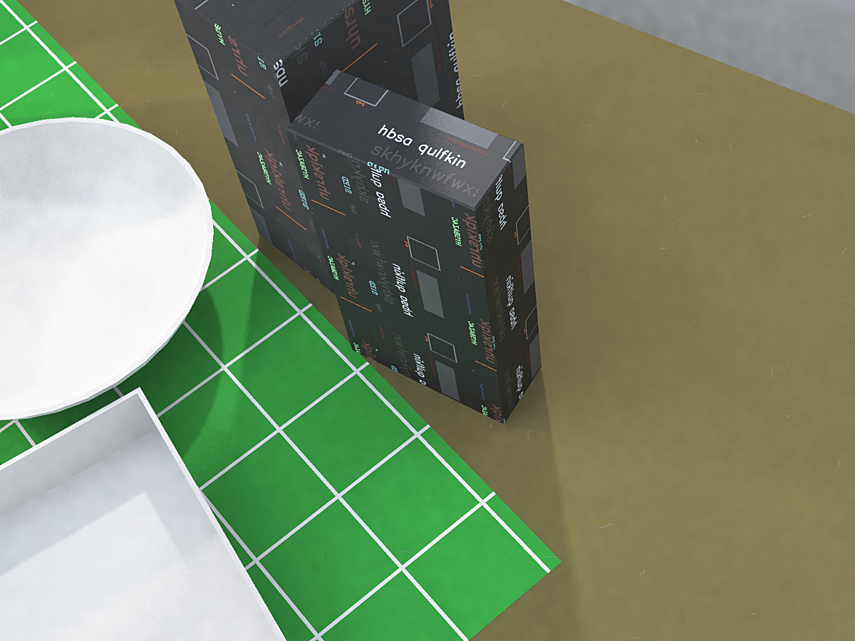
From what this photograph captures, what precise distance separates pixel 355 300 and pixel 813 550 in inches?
9.08

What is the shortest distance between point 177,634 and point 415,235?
21.0cm

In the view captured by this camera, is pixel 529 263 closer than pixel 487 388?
Yes

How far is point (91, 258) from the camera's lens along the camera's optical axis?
710mm

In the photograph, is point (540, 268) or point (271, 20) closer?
point (271, 20)

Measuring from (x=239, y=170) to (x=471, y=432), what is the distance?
0.567ft

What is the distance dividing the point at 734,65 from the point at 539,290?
0.351 meters

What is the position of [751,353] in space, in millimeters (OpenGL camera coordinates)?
(154, -16, -639)

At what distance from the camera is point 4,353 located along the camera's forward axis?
2.239 ft

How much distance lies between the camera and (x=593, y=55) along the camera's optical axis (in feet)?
2.472

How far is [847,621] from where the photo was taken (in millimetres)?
564

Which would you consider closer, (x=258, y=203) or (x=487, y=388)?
(x=487, y=388)

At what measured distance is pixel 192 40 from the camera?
1.927ft

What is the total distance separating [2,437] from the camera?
660 millimetres

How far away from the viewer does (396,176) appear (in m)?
0.507

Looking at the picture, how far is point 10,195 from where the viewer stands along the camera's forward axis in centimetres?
72.1

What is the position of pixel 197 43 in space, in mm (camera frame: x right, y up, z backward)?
(-100, 121, -585)
